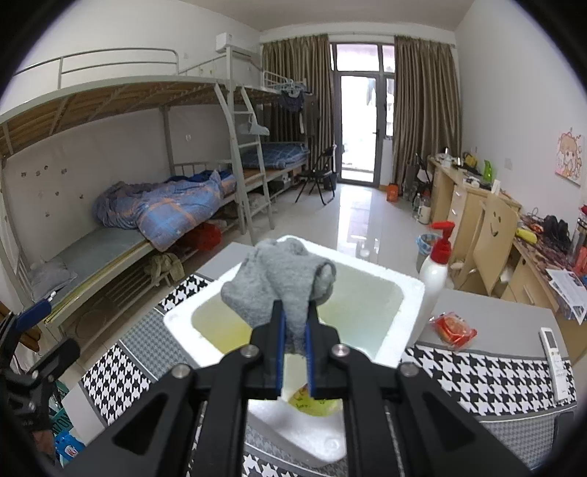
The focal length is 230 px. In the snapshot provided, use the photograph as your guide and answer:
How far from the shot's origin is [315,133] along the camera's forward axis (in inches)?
130.67

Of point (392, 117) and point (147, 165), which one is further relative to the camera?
point (392, 117)

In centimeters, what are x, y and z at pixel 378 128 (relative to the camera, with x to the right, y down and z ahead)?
(137.0, -197.4, 311.0)

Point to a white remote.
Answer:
(552, 347)

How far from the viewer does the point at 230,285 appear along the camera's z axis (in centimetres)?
13.7

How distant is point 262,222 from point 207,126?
5.271ft

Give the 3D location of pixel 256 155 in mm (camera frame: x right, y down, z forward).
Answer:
(-551, -1365, 3008)

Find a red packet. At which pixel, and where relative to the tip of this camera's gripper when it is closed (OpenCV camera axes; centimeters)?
[452,328], offset (26.3, 9.5, 16.0)

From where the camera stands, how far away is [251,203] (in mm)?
2320

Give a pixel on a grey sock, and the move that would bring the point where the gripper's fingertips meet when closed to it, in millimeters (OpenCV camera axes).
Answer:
(282, 279), offset (-8, -20, -5)

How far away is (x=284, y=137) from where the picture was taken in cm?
360.8

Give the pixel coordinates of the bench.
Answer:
(506, 371)

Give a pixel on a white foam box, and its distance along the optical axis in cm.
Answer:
[407, 294], 18.1 cm

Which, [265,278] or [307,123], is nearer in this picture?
[265,278]

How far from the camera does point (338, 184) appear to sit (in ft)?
12.32

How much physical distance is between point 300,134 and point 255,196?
69.48 inches

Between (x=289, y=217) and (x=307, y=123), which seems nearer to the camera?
(x=289, y=217)

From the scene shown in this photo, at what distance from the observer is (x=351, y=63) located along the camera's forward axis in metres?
2.70

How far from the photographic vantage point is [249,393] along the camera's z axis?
6.4cm

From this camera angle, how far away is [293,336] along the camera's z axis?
11.0cm

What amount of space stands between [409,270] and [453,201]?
0.74 meters

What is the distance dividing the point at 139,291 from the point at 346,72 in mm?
4113
